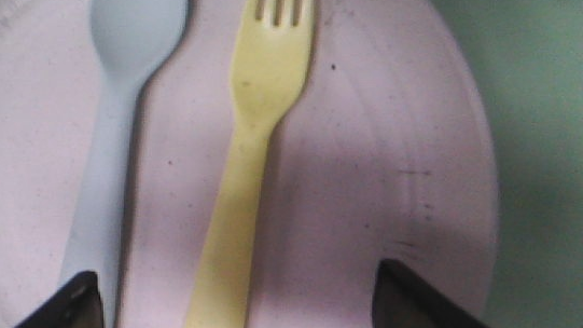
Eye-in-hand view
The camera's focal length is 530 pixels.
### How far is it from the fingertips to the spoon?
approximately 104 mm

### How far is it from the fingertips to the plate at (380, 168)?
approximately 82 mm

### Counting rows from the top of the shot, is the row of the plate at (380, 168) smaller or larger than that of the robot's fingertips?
smaller

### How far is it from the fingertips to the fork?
approximately 84 mm

